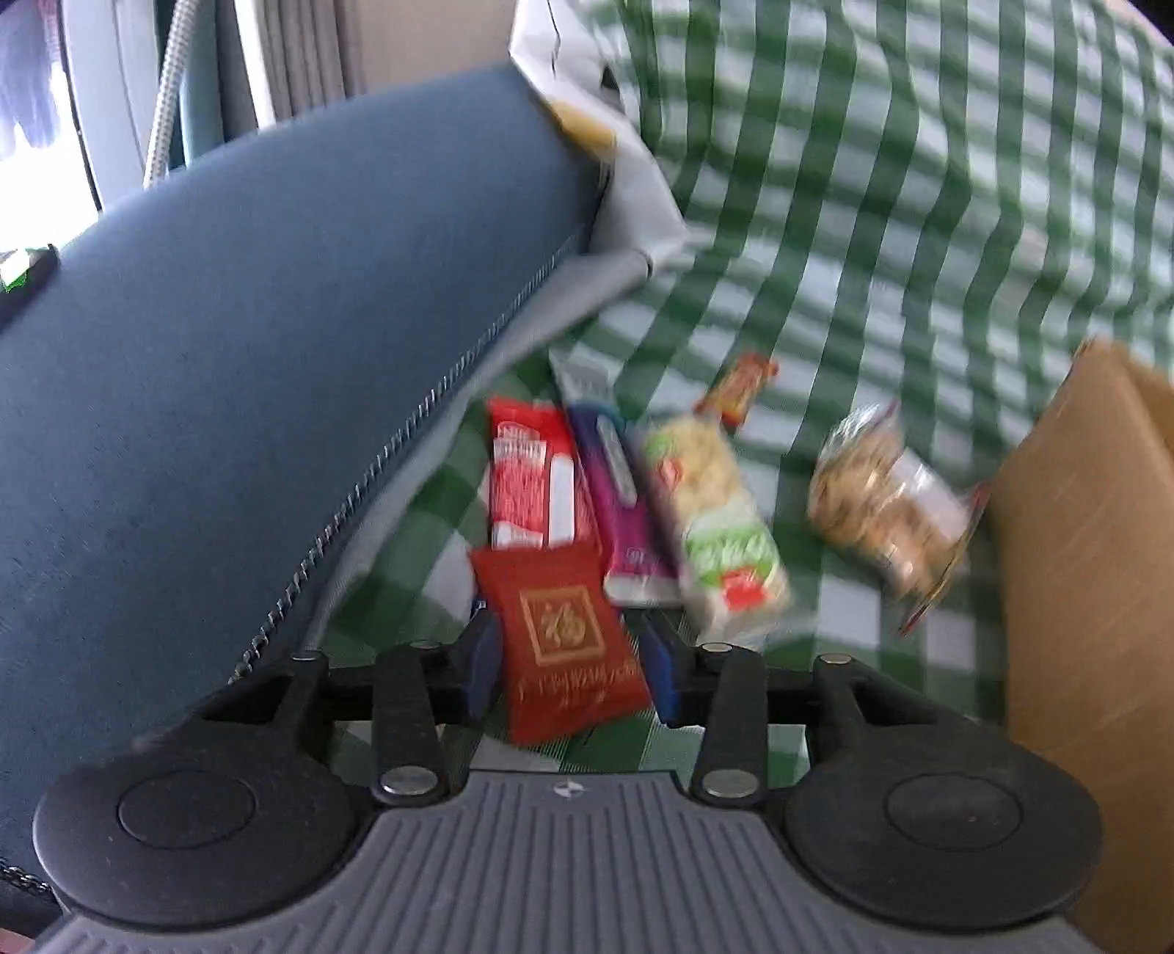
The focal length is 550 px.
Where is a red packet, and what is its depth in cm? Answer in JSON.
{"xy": [572, 671], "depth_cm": 20.1}
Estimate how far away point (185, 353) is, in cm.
13.3
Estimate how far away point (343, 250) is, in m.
0.183
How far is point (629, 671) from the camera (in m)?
0.207
